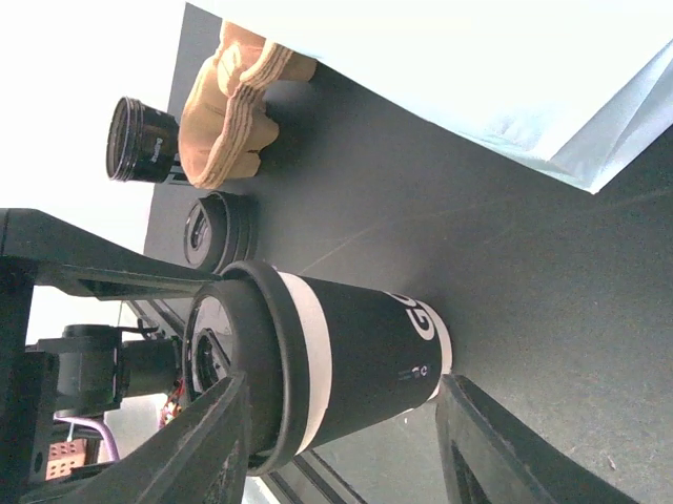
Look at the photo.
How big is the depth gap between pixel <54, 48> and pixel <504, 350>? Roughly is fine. 399 millimeters
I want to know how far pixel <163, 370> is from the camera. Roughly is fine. 456 millimeters
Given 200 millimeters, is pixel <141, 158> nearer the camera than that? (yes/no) No
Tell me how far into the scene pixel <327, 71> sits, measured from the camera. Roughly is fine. 333 millimeters
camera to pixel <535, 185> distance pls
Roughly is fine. 197 millimeters
